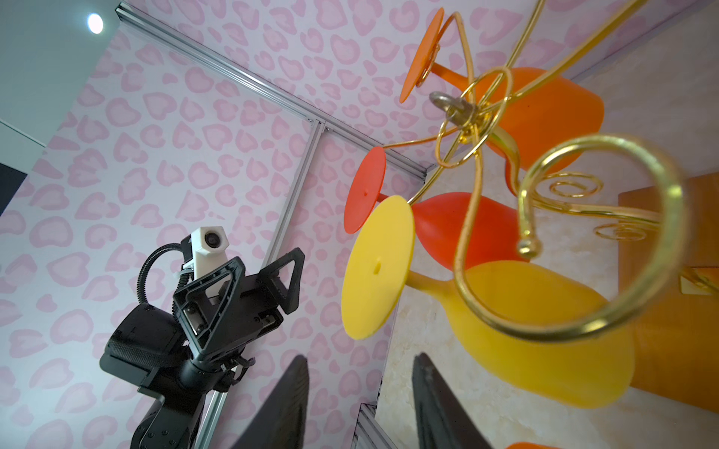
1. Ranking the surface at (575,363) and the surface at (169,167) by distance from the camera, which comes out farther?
the surface at (169,167)
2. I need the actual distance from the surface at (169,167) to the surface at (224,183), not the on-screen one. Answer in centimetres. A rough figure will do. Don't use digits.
thirteen centimetres
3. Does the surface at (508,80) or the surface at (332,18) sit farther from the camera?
the surface at (332,18)
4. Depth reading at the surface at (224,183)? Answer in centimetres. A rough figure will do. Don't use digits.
seventy centimetres
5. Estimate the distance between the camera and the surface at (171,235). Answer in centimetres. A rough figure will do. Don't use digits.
sixty-four centimetres
